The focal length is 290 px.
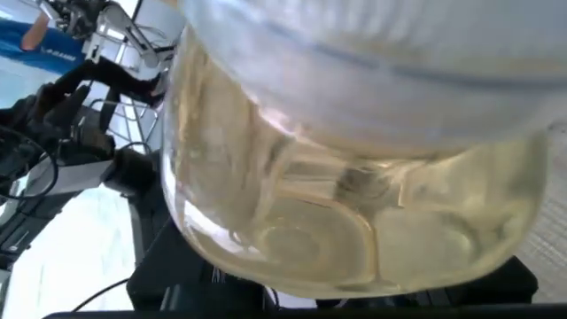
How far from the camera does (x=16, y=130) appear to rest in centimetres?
45.4

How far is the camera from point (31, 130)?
1.501ft

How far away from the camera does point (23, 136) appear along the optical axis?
1.503 feet
